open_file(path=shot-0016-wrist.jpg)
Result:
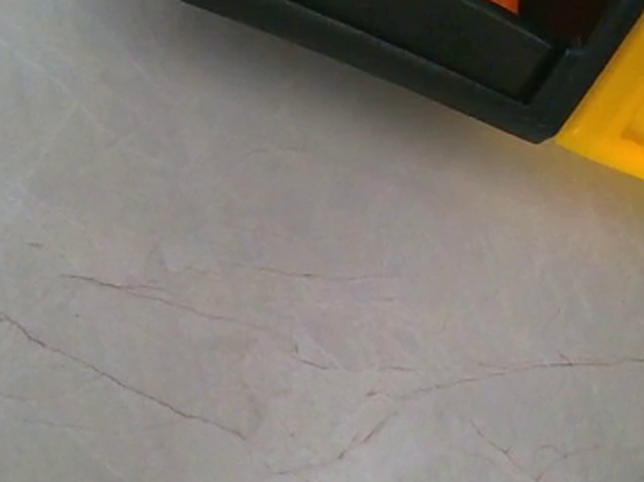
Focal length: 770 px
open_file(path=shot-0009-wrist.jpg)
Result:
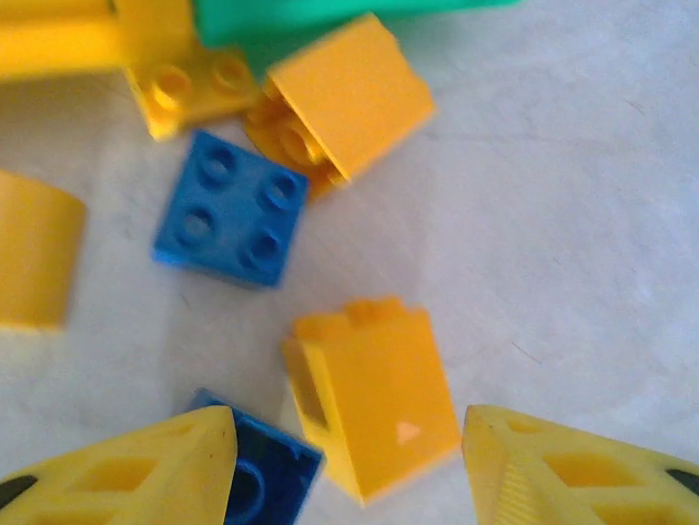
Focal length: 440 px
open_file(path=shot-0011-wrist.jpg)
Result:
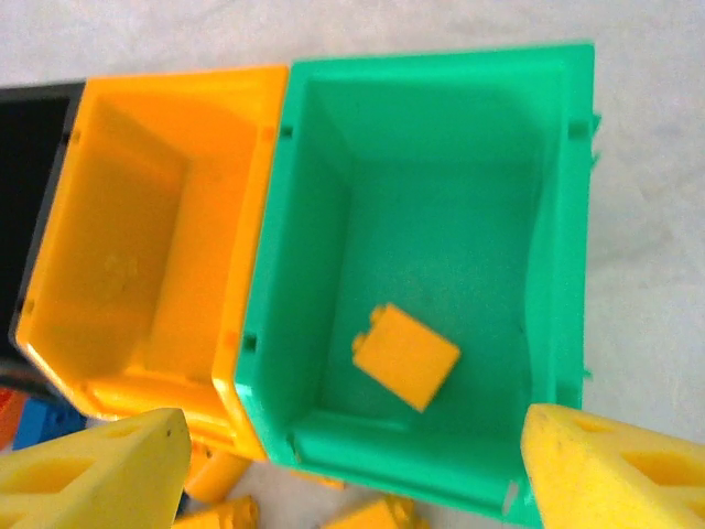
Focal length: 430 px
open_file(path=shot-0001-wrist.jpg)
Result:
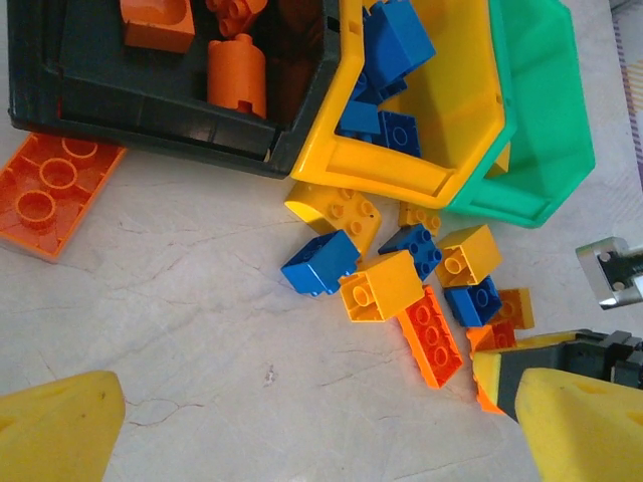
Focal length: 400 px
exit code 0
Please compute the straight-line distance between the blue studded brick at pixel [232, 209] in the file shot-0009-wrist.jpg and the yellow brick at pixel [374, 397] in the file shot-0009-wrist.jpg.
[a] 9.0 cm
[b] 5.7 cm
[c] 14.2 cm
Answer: b
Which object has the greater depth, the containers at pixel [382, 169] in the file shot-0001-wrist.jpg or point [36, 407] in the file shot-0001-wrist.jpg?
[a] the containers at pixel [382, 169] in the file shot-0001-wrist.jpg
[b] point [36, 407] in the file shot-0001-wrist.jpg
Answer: a
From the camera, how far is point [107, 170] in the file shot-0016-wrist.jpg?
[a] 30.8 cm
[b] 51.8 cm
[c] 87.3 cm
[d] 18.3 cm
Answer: d
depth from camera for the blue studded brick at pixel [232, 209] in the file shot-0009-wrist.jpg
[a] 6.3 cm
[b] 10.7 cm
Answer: b
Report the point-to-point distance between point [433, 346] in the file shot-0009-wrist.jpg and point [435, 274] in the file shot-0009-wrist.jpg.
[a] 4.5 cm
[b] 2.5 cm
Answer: a
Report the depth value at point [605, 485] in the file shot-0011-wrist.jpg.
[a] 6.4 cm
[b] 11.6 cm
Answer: a
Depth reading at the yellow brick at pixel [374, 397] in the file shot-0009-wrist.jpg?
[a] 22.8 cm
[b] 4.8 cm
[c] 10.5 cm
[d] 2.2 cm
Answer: c
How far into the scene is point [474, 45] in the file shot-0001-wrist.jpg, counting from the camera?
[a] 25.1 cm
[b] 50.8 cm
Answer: a
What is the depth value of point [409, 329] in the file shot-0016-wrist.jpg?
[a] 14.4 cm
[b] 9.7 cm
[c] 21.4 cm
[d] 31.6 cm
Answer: c
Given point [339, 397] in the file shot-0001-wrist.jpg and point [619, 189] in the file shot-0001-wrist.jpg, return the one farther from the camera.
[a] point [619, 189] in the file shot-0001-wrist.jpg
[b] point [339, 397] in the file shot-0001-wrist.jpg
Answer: a
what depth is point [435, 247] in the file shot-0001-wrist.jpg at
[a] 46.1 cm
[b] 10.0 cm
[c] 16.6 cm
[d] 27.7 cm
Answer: d
